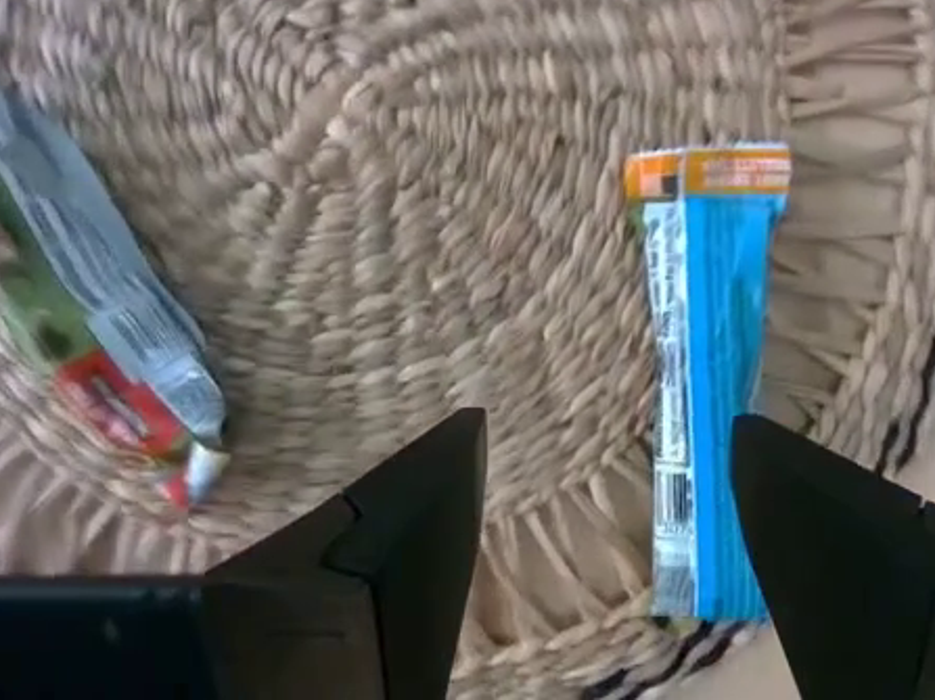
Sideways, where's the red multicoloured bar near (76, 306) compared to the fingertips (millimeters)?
127 millimeters to the left
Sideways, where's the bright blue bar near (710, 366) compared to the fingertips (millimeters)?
27 millimeters to the right
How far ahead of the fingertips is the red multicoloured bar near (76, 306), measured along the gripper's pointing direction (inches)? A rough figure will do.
2 inches
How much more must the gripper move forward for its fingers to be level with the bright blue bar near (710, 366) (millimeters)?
60 millimeters
